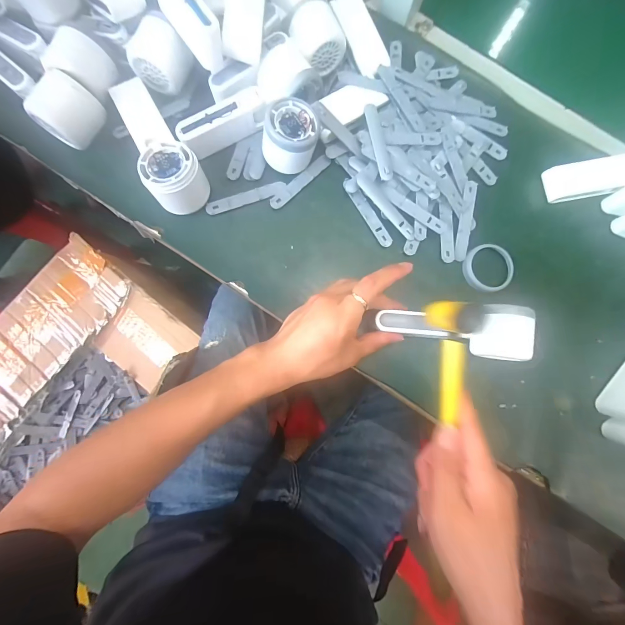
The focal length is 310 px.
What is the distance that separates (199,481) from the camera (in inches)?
16.62

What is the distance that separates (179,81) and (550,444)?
595 mm

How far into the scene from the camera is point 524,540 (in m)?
0.489

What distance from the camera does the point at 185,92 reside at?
0.371 m

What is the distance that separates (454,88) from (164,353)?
0.597m

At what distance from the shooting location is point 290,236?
358 mm

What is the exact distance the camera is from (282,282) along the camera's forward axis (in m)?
0.353

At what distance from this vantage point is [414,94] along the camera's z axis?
14.72 inches

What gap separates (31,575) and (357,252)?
0.388 m

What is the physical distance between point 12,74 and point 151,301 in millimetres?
321

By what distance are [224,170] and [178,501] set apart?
0.440m

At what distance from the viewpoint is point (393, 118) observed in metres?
0.365

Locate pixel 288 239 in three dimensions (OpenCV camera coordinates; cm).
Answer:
(-2.8, -8.4, 35.8)

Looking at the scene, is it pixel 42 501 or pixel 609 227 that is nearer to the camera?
pixel 42 501

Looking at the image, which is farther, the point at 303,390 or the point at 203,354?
the point at 303,390

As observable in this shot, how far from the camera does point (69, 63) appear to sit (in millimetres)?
324

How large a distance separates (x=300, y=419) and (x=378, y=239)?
23.67 inches

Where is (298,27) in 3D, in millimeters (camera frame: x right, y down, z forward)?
(-16, -320, 347)

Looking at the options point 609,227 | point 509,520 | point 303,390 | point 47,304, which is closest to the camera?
point 509,520

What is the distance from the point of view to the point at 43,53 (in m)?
0.326

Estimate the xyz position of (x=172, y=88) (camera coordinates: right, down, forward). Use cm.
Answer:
(-16.1, -25.8, 35.5)

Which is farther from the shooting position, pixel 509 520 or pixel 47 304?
pixel 47 304

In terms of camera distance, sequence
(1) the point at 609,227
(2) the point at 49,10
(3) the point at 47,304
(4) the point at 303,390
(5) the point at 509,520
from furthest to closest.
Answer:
1. (4) the point at 303,390
2. (3) the point at 47,304
3. (1) the point at 609,227
4. (2) the point at 49,10
5. (5) the point at 509,520
